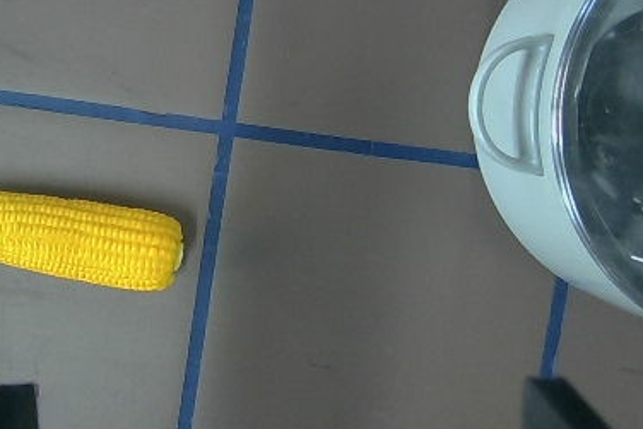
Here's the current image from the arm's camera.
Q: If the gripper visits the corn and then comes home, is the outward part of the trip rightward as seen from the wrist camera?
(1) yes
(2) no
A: (2)
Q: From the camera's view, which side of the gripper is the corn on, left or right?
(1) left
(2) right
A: (1)
